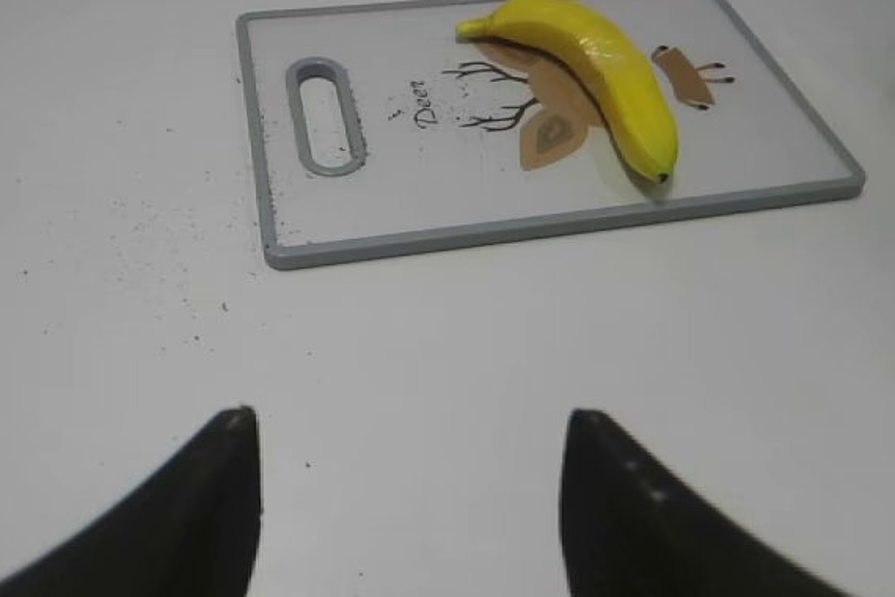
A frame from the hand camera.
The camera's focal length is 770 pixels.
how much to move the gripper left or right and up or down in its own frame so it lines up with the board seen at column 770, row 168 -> Right 21.7cm, down 3.7cm.
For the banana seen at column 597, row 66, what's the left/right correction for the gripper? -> Right 11.8cm.
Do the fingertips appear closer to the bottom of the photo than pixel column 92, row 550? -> No.
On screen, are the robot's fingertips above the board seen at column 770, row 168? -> No.
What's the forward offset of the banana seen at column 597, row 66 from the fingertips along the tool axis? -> Around 38.3cm.
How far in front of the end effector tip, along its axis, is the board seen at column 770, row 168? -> Around 35.0cm.
